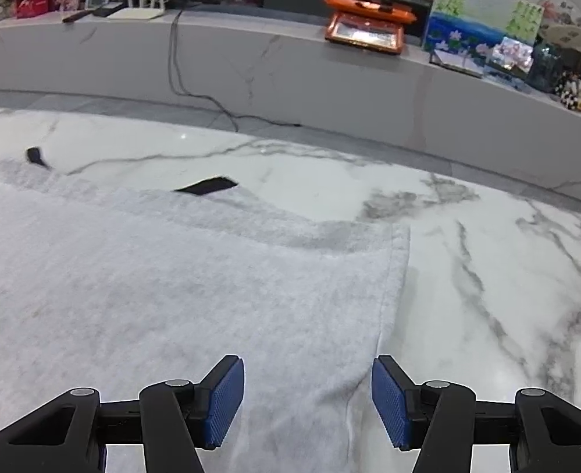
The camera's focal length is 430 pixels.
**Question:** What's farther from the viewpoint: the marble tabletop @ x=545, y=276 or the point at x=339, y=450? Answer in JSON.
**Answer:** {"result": "marble tabletop @ x=545, y=276"}

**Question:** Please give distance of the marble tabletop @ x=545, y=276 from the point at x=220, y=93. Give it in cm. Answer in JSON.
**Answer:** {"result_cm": 125.9}

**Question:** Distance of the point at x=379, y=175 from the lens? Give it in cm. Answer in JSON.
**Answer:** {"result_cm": 38.1}

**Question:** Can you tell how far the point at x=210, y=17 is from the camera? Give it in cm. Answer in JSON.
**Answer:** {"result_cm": 135.0}

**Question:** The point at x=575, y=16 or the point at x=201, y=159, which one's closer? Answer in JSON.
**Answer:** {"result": "point at x=201, y=159"}

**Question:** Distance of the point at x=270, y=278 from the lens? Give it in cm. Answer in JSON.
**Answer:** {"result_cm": 25.4}

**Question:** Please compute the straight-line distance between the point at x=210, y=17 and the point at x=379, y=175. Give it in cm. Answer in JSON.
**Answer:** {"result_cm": 124.5}

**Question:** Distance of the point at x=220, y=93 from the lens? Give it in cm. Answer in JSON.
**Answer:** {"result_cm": 137.1}

